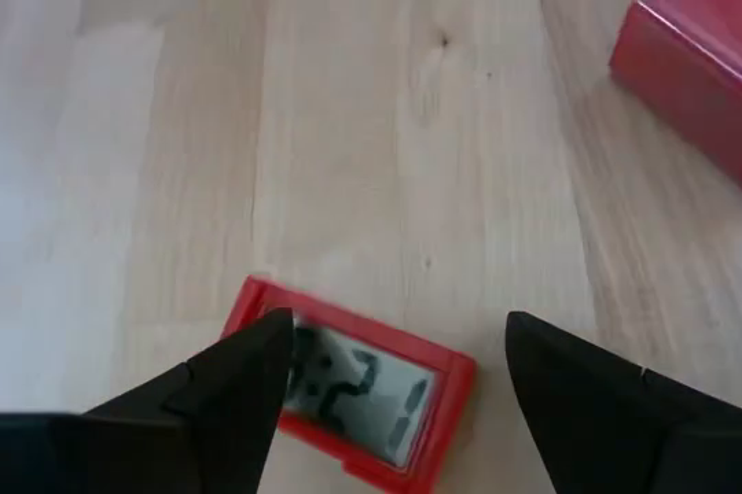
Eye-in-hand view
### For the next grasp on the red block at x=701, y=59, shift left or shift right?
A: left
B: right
B

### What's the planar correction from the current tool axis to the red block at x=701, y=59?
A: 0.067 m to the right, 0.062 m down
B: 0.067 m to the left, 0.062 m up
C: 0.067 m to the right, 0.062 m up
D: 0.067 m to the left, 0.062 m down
C

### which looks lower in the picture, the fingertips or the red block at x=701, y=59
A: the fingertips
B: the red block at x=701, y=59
A

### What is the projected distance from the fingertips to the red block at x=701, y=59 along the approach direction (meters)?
0.011 m

